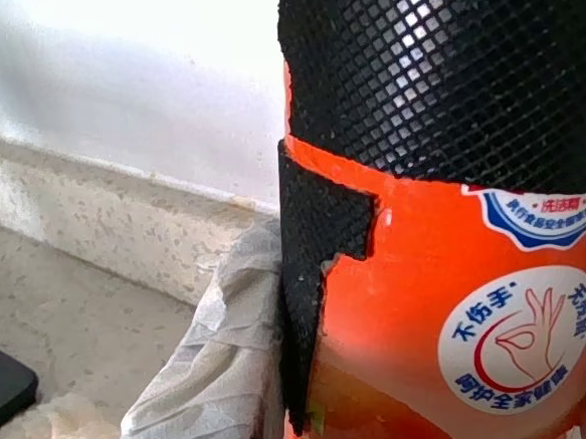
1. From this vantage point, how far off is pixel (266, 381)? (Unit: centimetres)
9.9cm.
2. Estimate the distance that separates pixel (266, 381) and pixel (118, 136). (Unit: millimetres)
Approximately 184mm.
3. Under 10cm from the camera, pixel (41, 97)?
No.
